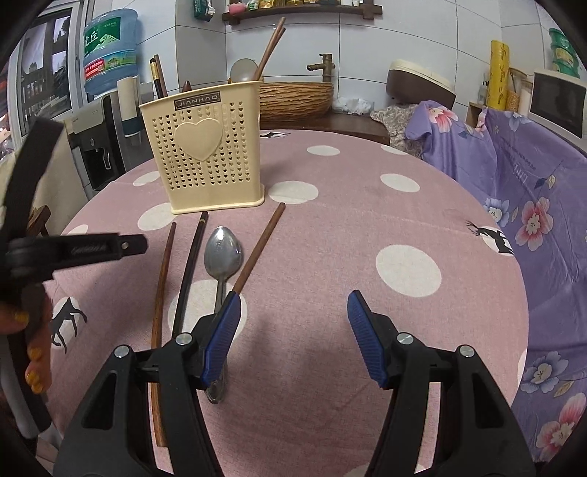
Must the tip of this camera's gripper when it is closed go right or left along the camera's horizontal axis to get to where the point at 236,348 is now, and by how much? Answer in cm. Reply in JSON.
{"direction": "left", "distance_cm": 4.2}

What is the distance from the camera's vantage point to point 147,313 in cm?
16.0

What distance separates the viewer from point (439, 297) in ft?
0.55

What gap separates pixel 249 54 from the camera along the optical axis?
2.834 feet

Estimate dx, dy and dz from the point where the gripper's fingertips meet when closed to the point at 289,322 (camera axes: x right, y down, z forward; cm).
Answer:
(-0.4, 2.7, 3.2)

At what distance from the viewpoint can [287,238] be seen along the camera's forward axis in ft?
0.78

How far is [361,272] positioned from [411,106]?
32.72 inches

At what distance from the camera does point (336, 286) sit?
18.7cm

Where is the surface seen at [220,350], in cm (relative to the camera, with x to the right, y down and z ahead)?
(-3.0, 4.6, 7.9)

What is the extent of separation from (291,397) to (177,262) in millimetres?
169

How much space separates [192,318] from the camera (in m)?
0.16

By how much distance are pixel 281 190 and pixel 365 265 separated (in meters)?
0.17

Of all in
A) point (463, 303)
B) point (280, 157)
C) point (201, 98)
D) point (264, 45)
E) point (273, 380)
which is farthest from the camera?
point (264, 45)

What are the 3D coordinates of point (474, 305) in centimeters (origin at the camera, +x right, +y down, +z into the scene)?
(17.2, 6.5, 15.5)

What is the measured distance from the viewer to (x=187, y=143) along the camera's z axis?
8.67 inches

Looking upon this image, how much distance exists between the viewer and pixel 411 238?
23.4 cm

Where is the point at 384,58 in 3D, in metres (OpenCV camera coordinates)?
(0.424, -0.840, 0.747)

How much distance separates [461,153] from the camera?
50.5 cm

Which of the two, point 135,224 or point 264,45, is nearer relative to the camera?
point 135,224

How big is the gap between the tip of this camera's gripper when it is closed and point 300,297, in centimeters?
5.2

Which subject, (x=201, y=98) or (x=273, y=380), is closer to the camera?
(x=273, y=380)

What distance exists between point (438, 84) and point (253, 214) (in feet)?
2.93

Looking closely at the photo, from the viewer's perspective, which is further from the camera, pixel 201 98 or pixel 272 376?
pixel 201 98

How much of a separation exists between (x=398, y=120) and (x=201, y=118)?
78.2 cm

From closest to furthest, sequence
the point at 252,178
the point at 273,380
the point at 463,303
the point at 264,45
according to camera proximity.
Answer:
the point at 273,380
the point at 463,303
the point at 252,178
the point at 264,45

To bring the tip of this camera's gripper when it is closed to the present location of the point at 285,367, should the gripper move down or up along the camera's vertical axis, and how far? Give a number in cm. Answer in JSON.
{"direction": "down", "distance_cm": 5.1}

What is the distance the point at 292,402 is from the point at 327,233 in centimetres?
17.1
